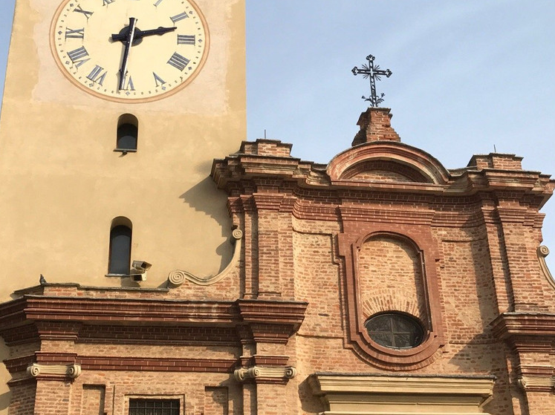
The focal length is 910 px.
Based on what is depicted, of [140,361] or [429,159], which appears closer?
[140,361]

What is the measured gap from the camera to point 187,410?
1505 centimetres

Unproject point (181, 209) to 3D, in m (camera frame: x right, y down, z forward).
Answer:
(-1.82, 0.04, 17.22)

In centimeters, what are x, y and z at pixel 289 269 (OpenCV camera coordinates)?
(22, 113, 1657)

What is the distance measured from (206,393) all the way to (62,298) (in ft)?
9.63

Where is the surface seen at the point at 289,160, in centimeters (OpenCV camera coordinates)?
(22, -88, 1720)

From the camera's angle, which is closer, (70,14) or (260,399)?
(260,399)

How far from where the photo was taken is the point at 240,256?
656 inches

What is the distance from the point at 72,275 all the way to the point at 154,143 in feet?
10.7

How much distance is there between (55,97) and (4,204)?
2.60 meters

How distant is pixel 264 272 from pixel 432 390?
11.8 feet

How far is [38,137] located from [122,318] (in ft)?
14.7

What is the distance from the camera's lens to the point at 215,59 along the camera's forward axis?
1915 cm

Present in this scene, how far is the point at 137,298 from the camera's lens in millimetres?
15537

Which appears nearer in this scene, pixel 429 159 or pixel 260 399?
pixel 260 399

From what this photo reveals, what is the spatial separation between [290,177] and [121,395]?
5145 mm

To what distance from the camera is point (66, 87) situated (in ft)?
60.0

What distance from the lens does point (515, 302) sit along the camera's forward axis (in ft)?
55.4

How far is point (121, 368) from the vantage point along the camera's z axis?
15.2 meters

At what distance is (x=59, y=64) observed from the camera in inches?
730

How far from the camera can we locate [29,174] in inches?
678
